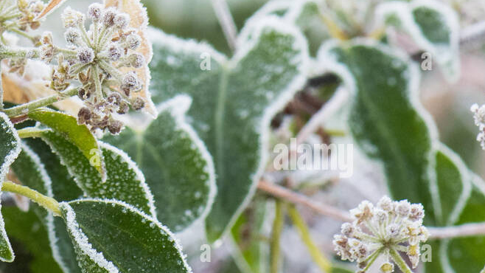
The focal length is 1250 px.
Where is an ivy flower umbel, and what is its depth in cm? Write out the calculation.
Position in the image: (98, 65)
Edges: (82, 14), (116, 133)
Size in pixels = √((116 − 82)² + (133 − 14)²) = 124 px
True size ≈ 3.3 cm
Distance = focal length × true size ÷ size in pixels = 1250 × 3.3 ÷ 124 = 33.3 cm
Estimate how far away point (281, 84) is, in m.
0.452
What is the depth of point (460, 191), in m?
0.465
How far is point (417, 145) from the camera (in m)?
0.457
